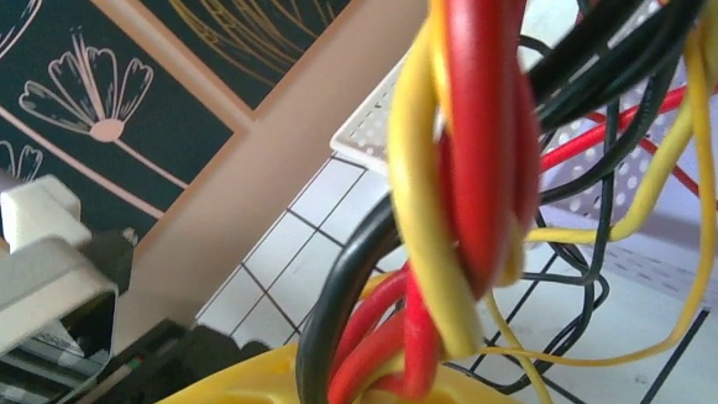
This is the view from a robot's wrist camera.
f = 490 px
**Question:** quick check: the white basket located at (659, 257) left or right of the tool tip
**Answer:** right

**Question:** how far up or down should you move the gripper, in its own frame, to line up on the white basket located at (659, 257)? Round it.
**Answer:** down by 6 cm

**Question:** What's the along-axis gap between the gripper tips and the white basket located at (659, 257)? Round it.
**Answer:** 13 cm

